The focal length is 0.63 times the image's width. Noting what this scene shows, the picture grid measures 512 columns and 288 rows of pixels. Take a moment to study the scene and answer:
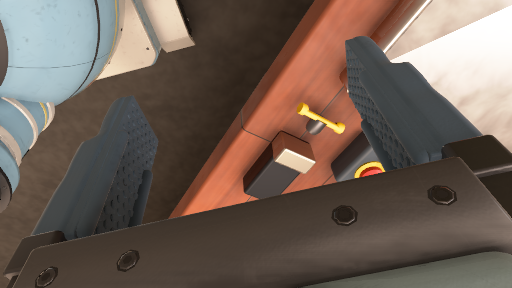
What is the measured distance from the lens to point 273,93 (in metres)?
0.467

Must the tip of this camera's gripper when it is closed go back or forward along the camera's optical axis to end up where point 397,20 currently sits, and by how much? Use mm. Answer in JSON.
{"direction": "forward", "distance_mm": 233}

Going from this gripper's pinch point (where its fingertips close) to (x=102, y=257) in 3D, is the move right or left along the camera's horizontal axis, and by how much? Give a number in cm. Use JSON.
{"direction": "left", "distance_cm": 2.6}

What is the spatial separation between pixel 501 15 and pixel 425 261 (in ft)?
1.586

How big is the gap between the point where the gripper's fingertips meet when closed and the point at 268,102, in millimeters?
327

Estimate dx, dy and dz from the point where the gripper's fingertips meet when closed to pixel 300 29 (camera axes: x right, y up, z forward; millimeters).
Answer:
(66, 133, 296)

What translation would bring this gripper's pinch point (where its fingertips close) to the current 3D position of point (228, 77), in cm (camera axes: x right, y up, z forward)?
(-10.5, 24.6, 117.4)

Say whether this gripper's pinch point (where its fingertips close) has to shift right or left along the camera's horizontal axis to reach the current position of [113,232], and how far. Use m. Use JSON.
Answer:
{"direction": "left", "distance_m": 0.026}

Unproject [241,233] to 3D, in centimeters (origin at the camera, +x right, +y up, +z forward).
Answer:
(-0.3, -1.7, 6.4)

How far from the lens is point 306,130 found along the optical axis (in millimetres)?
513

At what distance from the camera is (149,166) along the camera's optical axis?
14.5cm

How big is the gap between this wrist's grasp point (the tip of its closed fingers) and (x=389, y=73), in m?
0.066

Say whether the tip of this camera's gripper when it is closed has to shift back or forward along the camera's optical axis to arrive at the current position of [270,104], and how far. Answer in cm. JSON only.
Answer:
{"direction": "forward", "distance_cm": 32.6}

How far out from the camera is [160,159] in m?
1.569

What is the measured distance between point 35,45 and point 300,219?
591 mm

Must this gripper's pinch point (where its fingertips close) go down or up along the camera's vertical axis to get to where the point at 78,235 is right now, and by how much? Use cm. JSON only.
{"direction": "down", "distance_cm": 4.8}

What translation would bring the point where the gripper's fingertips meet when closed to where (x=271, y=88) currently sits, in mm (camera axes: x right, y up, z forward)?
(28, 56, 313)

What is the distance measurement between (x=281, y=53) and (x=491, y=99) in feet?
1.046

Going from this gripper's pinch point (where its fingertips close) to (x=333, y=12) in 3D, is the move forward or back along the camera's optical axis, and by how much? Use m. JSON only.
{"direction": "forward", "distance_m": 0.250}

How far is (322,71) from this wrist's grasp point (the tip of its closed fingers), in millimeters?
324
